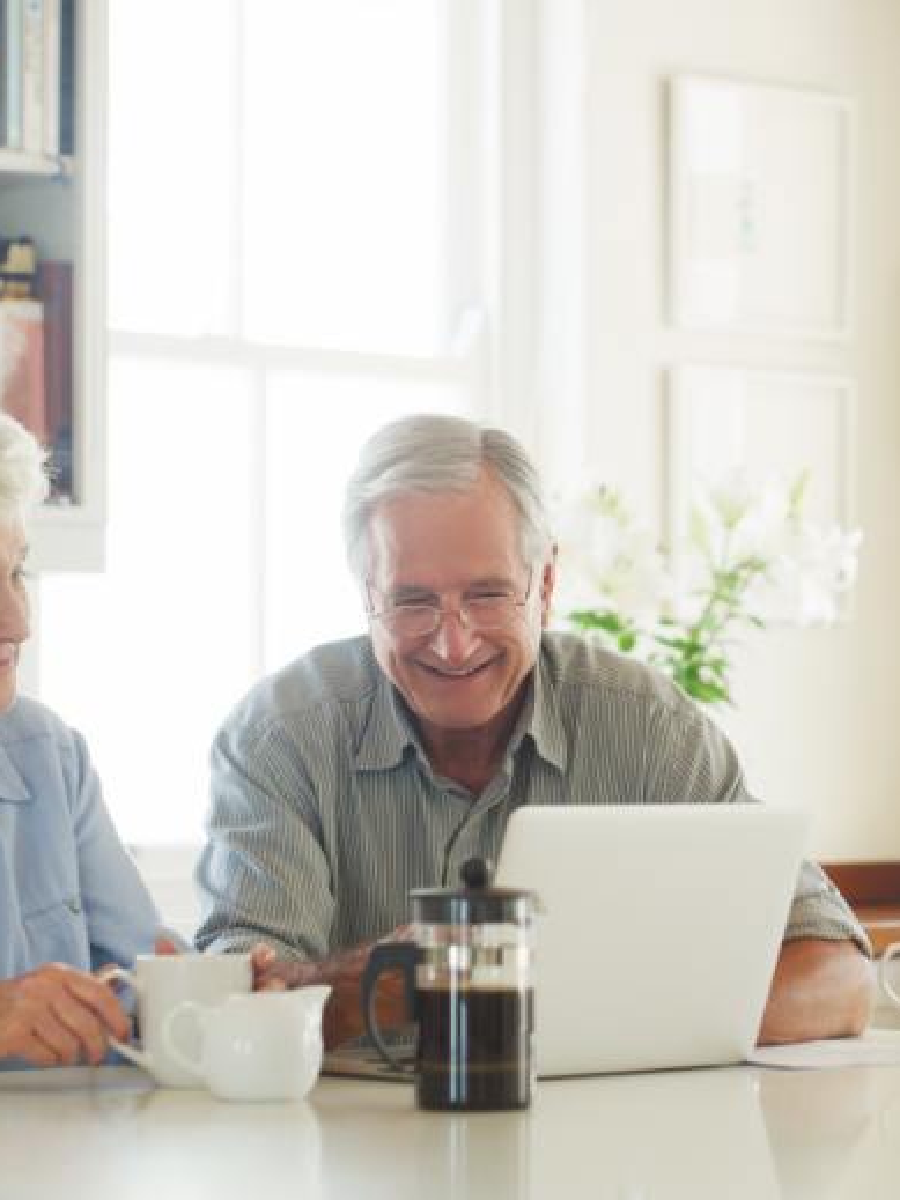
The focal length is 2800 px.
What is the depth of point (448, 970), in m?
2.197
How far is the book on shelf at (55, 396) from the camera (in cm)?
413.7
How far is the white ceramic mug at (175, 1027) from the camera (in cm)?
238.5
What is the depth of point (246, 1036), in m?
2.291
